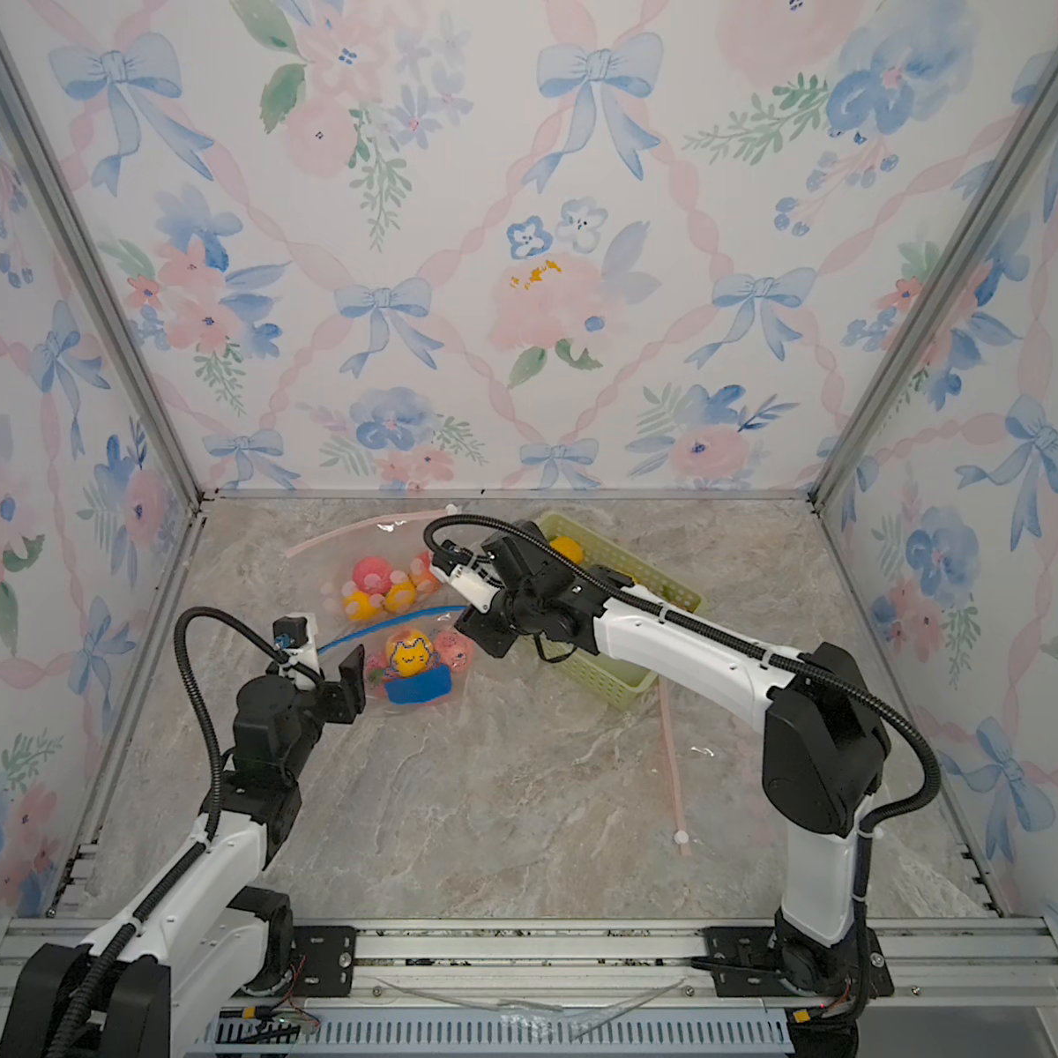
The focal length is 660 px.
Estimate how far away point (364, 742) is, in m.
0.925
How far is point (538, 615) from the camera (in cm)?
68.0
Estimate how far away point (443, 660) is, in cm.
91.3
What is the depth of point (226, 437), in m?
1.160
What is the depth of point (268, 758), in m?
0.638
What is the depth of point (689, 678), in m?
0.566
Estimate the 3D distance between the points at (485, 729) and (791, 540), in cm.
65.3
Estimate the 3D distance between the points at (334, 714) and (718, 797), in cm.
52.1
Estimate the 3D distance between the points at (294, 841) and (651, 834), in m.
0.458
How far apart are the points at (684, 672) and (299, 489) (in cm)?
88.7
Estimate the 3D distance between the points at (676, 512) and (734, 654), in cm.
70.1
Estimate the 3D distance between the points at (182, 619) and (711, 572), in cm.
85.1
